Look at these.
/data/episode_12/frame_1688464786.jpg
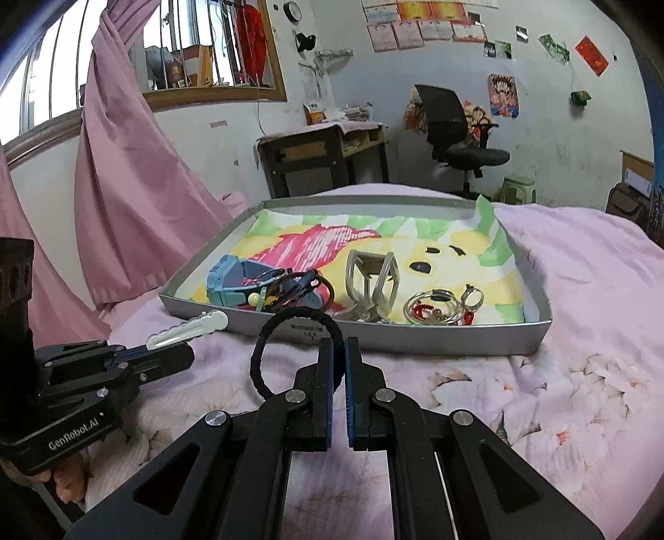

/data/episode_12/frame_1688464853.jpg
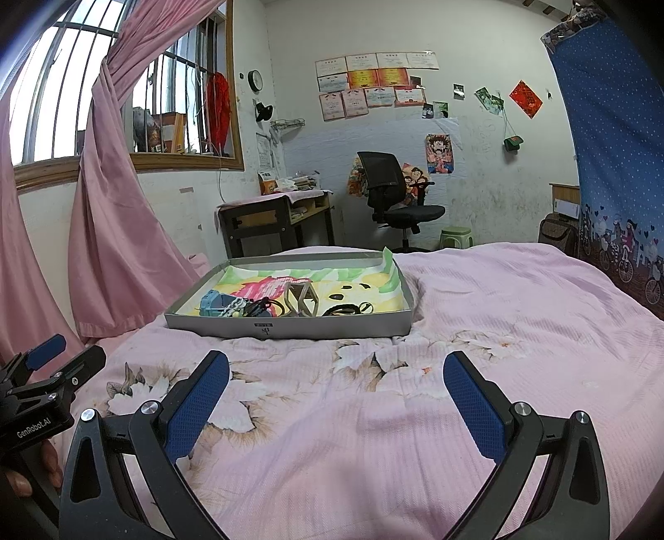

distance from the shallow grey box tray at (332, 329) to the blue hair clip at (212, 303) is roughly 18.0 cm
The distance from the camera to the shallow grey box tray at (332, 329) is 29.9 cm.
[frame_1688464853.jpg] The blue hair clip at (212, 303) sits 33.9 cm from the camera.
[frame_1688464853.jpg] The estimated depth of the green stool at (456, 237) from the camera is 189.3 cm.
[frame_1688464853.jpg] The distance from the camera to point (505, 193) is 190.6 cm.
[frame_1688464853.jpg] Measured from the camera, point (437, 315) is 33.1 cm away.
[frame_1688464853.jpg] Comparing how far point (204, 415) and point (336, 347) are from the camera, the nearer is point (204, 415).
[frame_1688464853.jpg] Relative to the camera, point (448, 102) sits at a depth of 172.2 cm.
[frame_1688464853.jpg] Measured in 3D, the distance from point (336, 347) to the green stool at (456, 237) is 194.9 cm.
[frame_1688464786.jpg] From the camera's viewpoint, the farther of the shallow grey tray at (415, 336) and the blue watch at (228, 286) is the blue watch.
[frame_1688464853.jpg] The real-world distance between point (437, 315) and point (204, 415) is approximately 31.8 cm.
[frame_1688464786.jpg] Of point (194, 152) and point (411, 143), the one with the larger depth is point (411, 143).
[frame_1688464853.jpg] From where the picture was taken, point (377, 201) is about 182.1 cm away.
